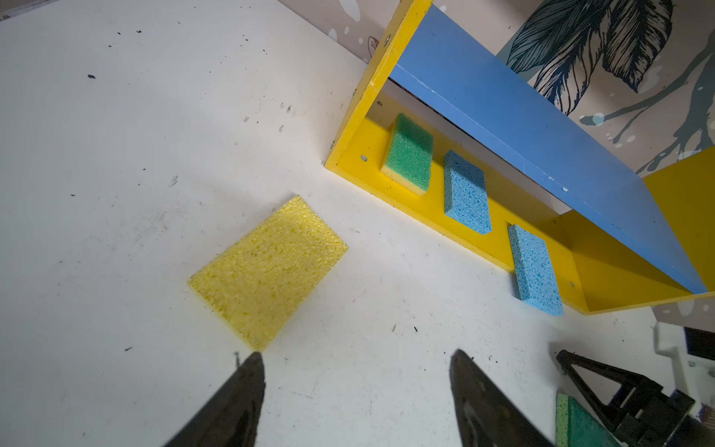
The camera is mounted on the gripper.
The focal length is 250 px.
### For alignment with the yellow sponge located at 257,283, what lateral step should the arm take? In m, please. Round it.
left by 0.08

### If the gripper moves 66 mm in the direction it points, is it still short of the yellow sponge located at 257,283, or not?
yes

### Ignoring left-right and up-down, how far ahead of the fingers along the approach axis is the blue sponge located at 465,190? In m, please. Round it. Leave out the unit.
0.30

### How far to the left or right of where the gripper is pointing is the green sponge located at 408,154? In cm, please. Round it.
right by 8

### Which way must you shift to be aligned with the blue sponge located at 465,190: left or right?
right

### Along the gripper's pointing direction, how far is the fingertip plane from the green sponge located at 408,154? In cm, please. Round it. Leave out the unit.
29

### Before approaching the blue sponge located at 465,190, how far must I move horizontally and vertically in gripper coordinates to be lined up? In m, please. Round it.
right by 0.17 / down by 0.05

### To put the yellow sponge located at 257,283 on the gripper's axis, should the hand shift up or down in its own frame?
down

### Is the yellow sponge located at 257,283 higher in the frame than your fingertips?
yes

